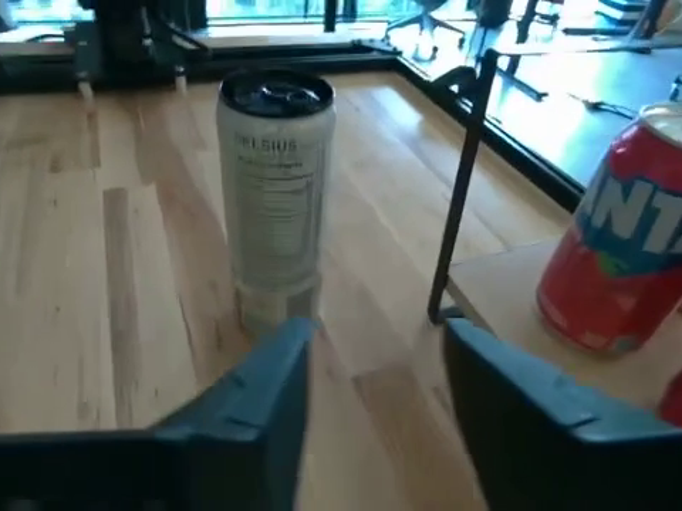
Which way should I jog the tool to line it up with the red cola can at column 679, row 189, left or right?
Going by the photo, right.
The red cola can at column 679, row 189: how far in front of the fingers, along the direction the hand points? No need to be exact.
About 9 centimeters.
